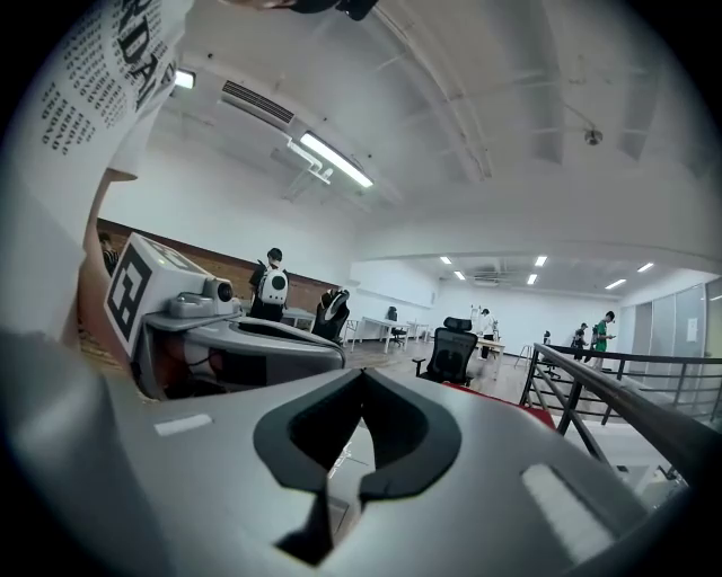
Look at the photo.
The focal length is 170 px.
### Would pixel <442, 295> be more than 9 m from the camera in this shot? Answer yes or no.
no

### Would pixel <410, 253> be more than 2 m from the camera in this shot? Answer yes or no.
yes

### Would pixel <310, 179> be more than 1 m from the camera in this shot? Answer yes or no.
yes

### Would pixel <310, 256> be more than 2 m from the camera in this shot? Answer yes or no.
yes

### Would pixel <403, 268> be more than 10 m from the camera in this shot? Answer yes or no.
no

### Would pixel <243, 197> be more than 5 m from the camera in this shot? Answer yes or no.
no

